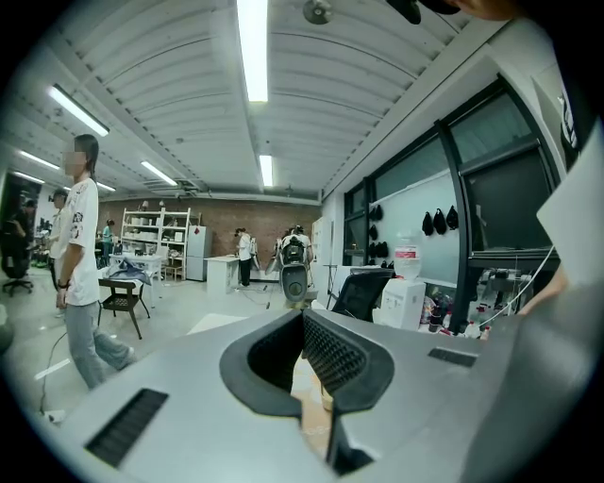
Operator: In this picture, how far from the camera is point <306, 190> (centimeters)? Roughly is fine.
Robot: 485
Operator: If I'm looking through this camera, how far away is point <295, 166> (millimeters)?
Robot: 3373
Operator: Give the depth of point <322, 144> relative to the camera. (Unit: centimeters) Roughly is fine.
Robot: 250
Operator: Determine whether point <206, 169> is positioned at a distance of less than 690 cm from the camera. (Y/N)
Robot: Y.
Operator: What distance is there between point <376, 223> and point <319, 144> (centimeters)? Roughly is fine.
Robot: 196
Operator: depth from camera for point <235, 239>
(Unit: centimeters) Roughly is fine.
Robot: 477
